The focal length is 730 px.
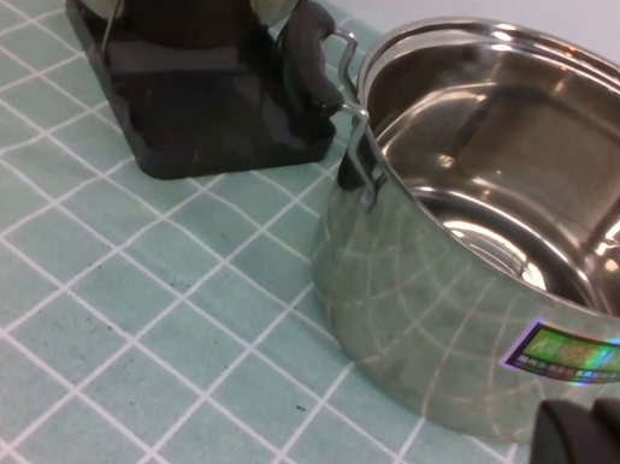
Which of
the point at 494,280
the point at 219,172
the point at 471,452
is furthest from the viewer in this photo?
the point at 219,172

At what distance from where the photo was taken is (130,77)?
503mm

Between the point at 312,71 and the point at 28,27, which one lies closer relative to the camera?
the point at 312,71

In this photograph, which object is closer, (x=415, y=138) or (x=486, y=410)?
(x=486, y=410)

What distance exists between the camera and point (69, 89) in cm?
49.8

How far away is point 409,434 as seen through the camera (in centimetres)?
38.4

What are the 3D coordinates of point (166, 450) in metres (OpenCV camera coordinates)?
(-0.068, 0.103, 0.342)

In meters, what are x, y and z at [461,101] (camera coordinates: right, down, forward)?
(0.097, -0.084, 0.474)

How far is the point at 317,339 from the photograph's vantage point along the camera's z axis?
1.348 ft

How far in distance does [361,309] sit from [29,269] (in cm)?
17.9

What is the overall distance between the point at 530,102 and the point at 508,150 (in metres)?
0.04

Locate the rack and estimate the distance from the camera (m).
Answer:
(214,109), 0.510 m

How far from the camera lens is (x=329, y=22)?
35.1 centimetres

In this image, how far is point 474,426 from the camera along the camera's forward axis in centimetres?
38.3

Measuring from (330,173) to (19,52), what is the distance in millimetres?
230

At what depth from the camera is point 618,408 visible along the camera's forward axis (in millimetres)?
111

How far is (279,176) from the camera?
50.0 cm

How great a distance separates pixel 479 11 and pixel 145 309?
44.2 cm
